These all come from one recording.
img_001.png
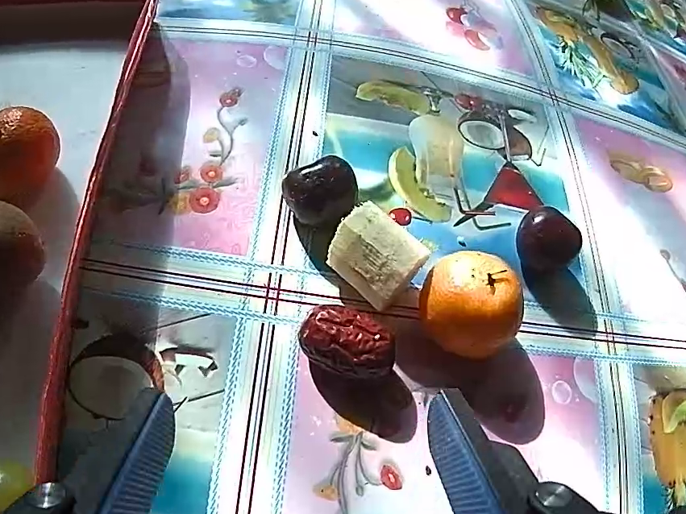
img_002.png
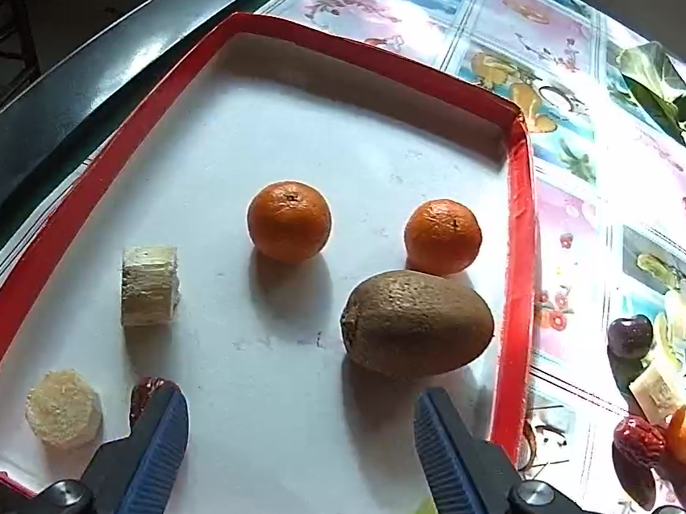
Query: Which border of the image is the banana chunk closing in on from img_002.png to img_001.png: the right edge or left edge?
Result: right edge
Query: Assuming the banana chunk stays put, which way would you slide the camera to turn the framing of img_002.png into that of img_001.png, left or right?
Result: left
